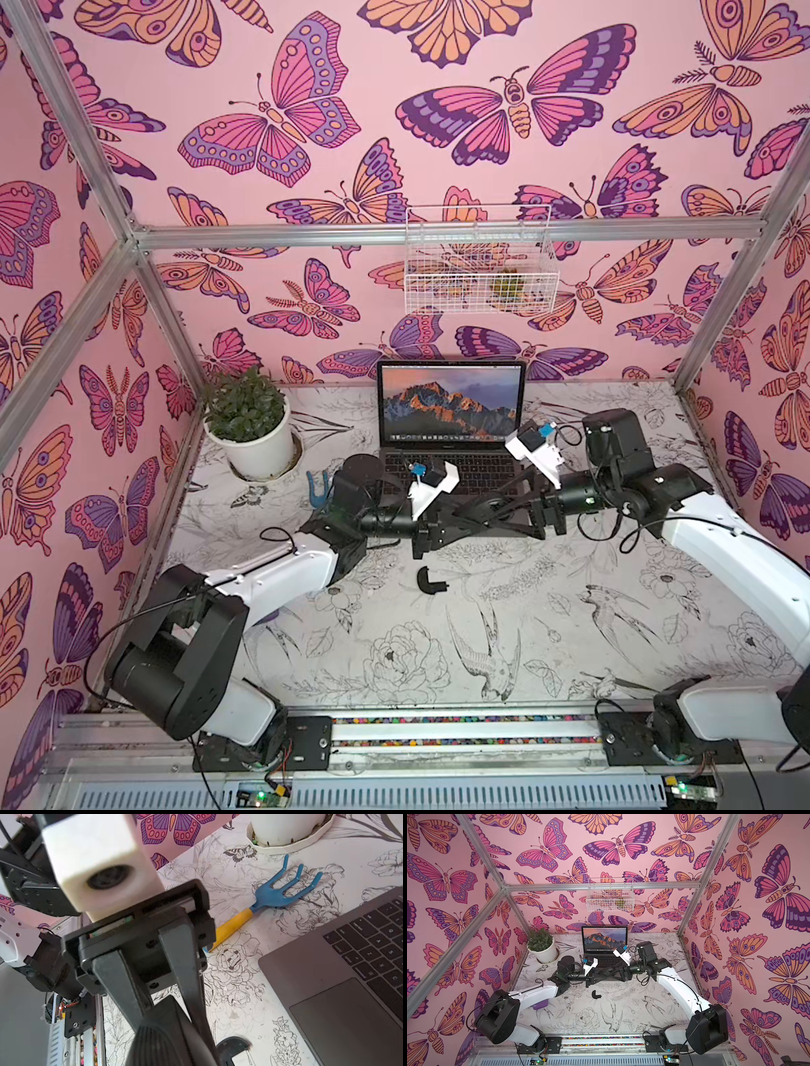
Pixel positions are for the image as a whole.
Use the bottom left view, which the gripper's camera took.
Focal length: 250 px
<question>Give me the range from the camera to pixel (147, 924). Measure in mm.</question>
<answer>Relative to the camera, pixel (147, 924) sits at a depth of 149 mm.</answer>
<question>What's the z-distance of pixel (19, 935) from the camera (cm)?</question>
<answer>Pixel (19, 935) lies at roughly 36.7 cm from the camera.</answer>
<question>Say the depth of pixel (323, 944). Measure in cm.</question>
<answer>Pixel (323, 944) has a depth from the camera of 37.2 cm.</answer>
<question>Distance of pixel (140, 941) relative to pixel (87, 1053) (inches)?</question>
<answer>Taking depth into account, pixel (87, 1053) and pixel (140, 941) are 14.5 in apart.</answer>
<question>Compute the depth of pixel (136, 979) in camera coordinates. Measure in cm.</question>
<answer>The estimated depth of pixel (136, 979) from the camera is 15.2 cm.</answer>
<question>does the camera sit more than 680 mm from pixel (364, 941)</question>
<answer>No.</answer>
